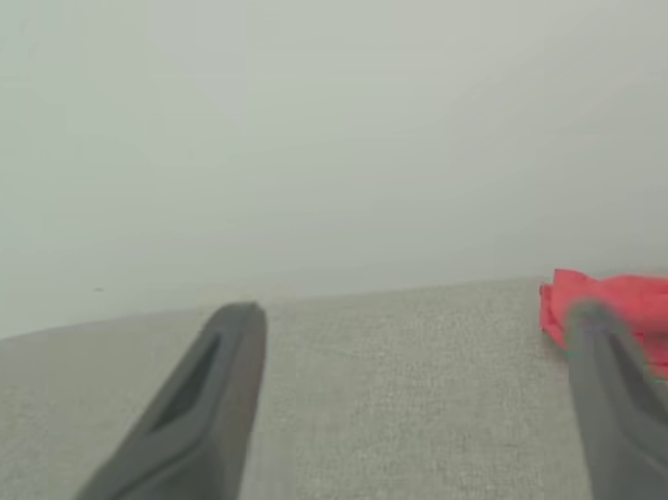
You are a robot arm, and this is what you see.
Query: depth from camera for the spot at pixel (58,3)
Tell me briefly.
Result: Around 649 millimetres.
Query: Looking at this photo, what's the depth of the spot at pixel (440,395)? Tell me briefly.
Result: Roughly 362 millimetres.
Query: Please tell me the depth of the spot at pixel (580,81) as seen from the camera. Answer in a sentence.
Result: The spot at pixel (580,81) sits about 599 millimetres away.
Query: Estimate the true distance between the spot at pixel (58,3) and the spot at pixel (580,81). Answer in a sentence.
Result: The distance is about 429 millimetres.
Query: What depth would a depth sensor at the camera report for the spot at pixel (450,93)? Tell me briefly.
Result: 623 millimetres.
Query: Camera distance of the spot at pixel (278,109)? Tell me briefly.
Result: Looks like 655 millimetres.
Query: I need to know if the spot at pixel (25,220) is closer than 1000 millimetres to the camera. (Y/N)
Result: Y
